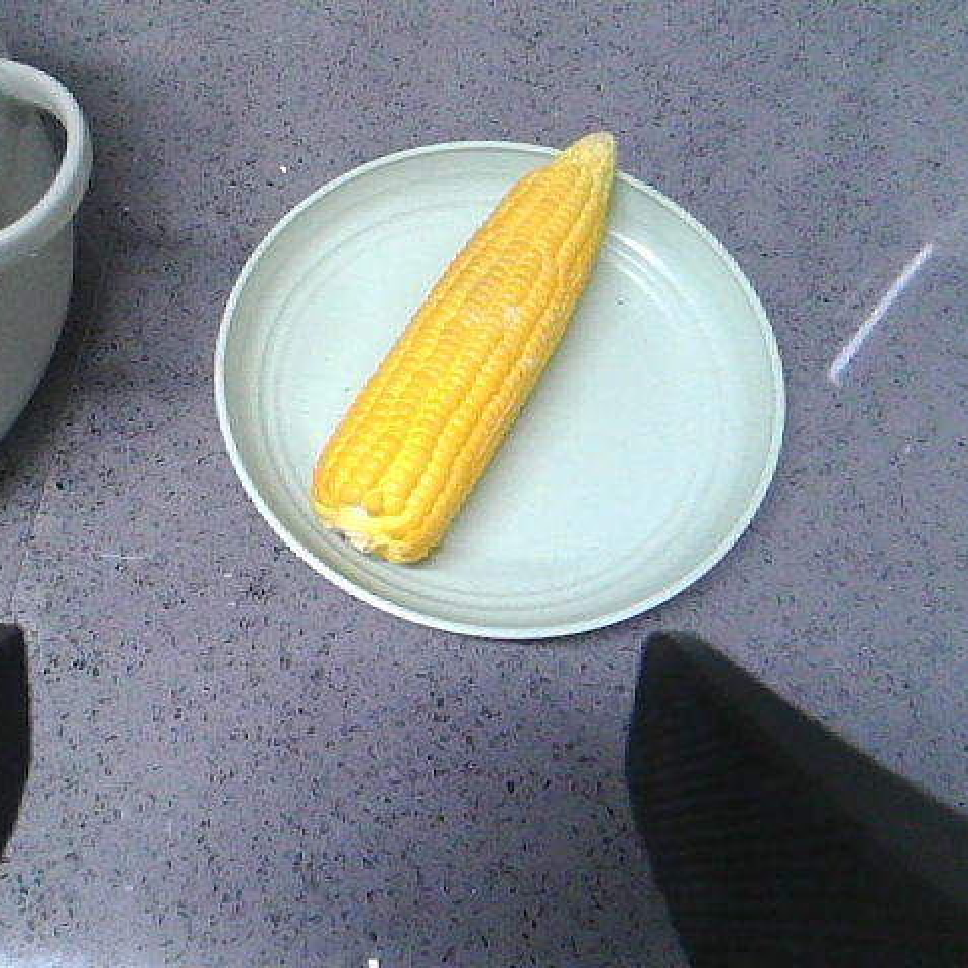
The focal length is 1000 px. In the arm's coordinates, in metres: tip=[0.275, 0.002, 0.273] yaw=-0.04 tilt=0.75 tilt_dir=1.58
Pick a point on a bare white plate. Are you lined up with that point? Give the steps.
Bare white plate: pixel (630, 474)
Spot straight below the gripper: (357, 797)
Error right in the image ≈ 0.094 m
Error up in the image ≈ 0.107 m
Image right, in the arm's axes = (cos(yaw), sin(yaw)) = (cos(-0.04), sin(-0.04)) = (0.999, -0.040)
Image up, in the arm's axes = (-sin(yaw), cos(yaw)) = (0.040, 0.999)
Move = error right × image right + error up × image up = 0.094 × (0.999, -0.040) + 0.107 × (0.040, 0.999) = (0.098, 0.103) m
Target = tip + move = (0.275, 0.002) + (0.098, 0.103) = (0.373, 0.105) m
Length of the move = √(0.098² + 0.103²) = 0.142 m
Lined up (within 0.02 m)? 0.142 ≥ 0.02, so no
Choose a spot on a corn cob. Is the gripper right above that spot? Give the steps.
Corn cob: pixel (402, 464)
Spot straight below the gripper: (357, 797)
Error right in the image ≈ 0.014 m
Error up in the image ≈ 0.094 m
Image right, in the arm's axes = (cos(yaw), sin(yaw)) = (cos(-0.04), sin(-0.04)) = (0.999, -0.040)
Image up, in the arm's axes = (-sin(yaw), cos(yaw)) = (0.040, 0.999)
Move = error right × image right + error up × image up = 0.014 × (0.999, -0.040) + 0.094 × (0.040, 0.999) = (0.018, 0.093) m
Target = tip + move = (0.275, 0.002) + (0.018, 0.093) = (0.293, 0.095) m
Length of the move = √(0.018² + 0.093²) = 0.095 m
Lined up (within 0.02 m)? 0.095 ≥ 0.02, so no
